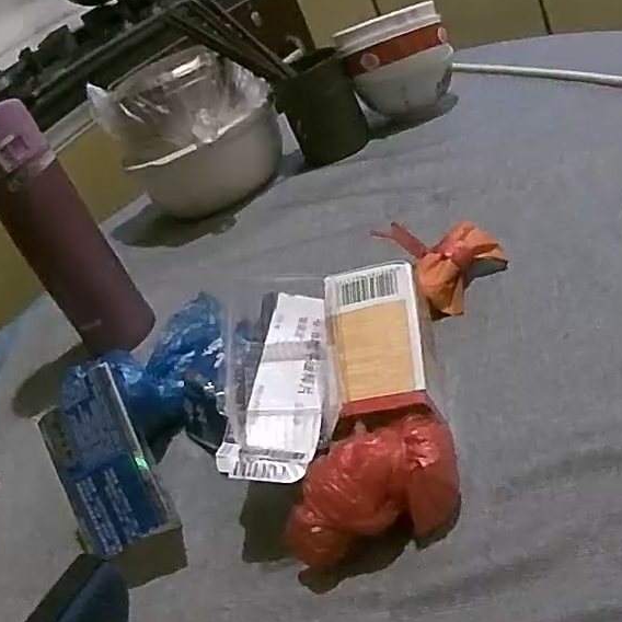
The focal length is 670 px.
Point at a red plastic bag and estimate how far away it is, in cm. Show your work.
Position in the image: (375, 490)
Opposite edges: (289, 516), (456, 457)
Apparent size = √((456 - 289)² + (516 - 457)²) = 177 px
True size ≈ 7.8 cm
Distance from the camera = focal length × true size / apparent size = 670 × 7.8 / 177 = 29.5 cm
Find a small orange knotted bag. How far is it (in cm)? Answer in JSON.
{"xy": [456, 264], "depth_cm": 42.3}
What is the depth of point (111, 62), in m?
0.854
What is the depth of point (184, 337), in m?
0.434
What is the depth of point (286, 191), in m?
0.641
